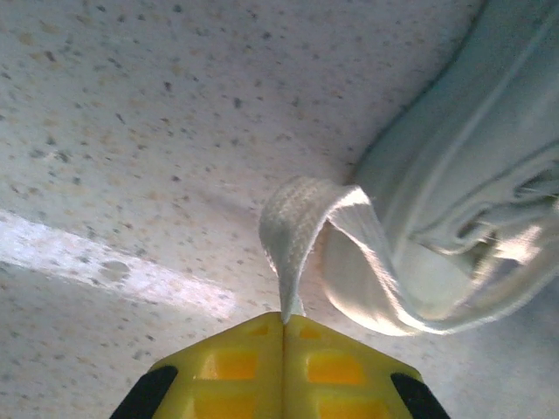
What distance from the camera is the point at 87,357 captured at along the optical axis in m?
0.15

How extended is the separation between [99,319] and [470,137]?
17.7 centimetres

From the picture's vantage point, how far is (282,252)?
0.276 feet

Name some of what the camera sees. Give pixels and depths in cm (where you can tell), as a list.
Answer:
- long pale flat lace [296, 214]
- sneaker [472, 167]: 14.5 cm

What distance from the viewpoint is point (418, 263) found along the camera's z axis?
0.490 feet

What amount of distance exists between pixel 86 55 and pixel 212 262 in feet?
0.31

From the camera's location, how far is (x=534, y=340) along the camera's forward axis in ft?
1.22

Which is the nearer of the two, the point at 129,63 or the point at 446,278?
the point at 129,63

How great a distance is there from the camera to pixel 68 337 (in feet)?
0.46

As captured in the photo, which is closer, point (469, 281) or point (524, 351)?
point (469, 281)

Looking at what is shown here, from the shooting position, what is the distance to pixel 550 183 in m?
0.14

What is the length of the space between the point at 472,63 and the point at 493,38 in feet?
0.04

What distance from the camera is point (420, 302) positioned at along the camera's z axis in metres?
0.16

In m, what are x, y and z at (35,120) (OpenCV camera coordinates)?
(-0.081, -0.029, 0.111)

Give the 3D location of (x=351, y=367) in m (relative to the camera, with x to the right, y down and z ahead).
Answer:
(0.015, 0.033, 0.070)

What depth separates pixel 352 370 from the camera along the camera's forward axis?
0.07 metres

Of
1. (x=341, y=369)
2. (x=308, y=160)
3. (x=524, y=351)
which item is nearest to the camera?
(x=341, y=369)

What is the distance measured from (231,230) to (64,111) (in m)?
0.08
